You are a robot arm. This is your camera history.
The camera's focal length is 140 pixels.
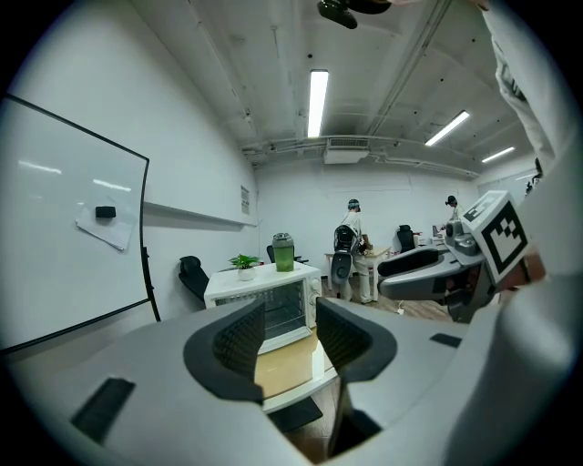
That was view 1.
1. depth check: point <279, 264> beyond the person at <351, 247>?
Nope
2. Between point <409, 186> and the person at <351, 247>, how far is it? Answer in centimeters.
332 centimeters
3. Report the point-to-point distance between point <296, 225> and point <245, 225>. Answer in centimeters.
125 centimeters
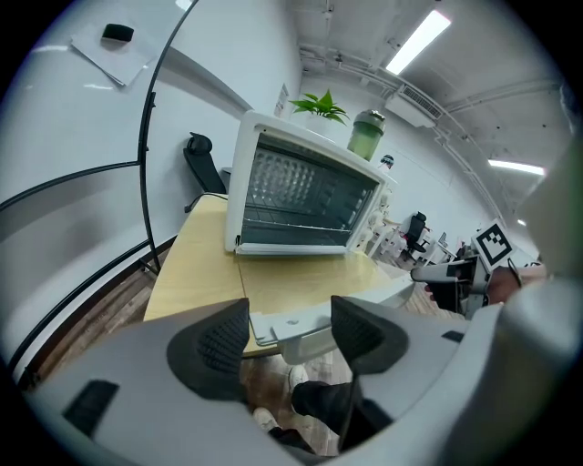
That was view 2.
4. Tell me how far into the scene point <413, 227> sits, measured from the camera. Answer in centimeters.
277 centimeters
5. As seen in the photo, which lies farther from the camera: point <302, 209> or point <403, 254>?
Point <403, 254>
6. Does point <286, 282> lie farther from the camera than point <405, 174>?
Nope
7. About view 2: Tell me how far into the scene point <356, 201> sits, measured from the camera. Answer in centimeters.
38 centimeters
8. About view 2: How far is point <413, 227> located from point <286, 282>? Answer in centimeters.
398 centimeters
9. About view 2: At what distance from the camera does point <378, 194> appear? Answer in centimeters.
33 centimeters
